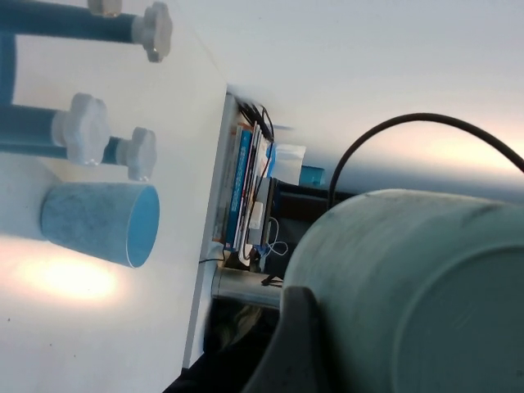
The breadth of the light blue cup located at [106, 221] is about 5 cm.
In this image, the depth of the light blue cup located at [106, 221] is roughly 31 cm.
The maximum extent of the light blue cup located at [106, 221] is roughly 7 cm.
